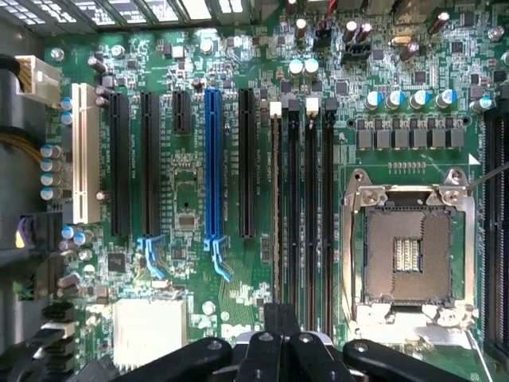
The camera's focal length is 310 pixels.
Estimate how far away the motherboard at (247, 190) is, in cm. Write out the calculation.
Actual span ≈ 27.4 cm
Endpoints: (42, 190), (488, 190)
Span in the image = 488 − 42 = 446 px
Depth = focal length × actual span ÷ span in the image = 310 × 27.4 ÷ 446 = 19.0 cm
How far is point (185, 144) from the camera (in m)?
0.20
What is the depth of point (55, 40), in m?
0.21
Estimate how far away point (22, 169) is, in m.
0.20
